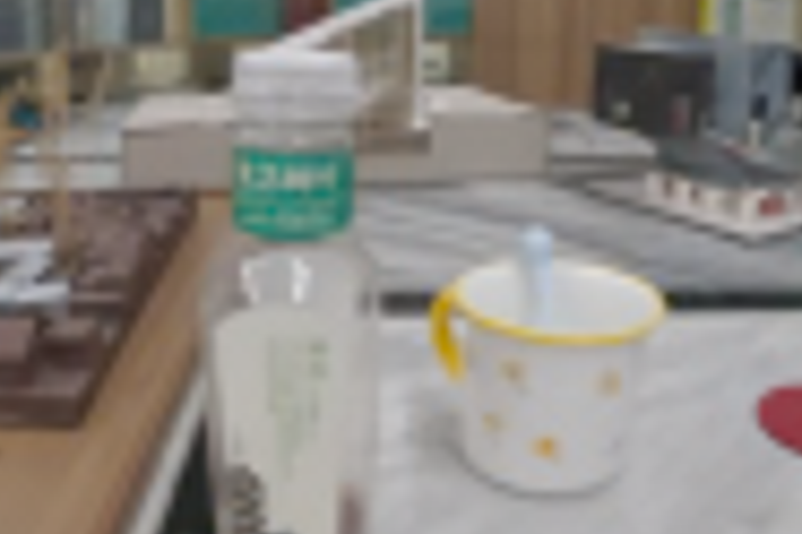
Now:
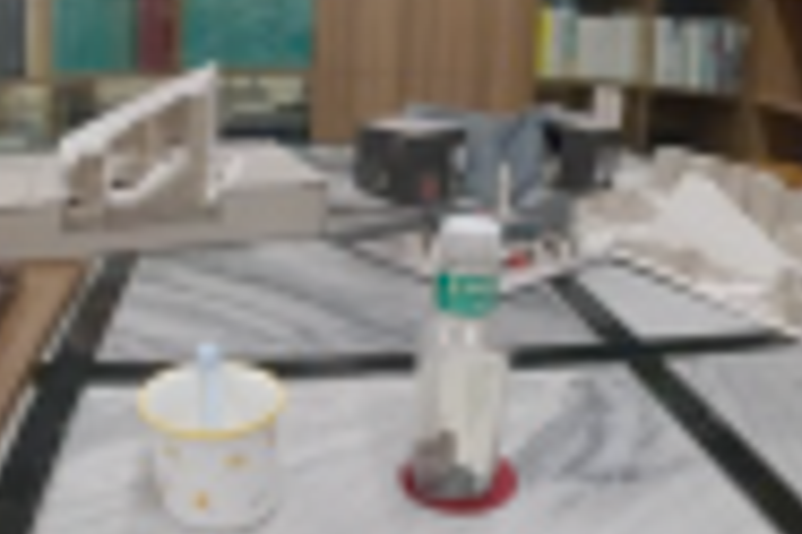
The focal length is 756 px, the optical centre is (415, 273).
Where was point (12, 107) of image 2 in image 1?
[148, 72]
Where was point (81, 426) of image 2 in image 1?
hidden
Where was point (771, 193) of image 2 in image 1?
out of view
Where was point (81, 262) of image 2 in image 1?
hidden
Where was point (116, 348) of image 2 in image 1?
hidden
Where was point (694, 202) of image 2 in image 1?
out of view
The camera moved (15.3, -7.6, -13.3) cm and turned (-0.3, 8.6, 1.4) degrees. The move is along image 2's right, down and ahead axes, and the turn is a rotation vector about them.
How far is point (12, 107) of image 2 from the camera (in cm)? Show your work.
In image 1: (148, 72)
Lens distortion: too large to triangulate
Estimated depth: about 246.4 cm
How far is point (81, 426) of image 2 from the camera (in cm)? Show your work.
In image 1: hidden, so can't triangulate
Estimated depth: about 60.4 cm
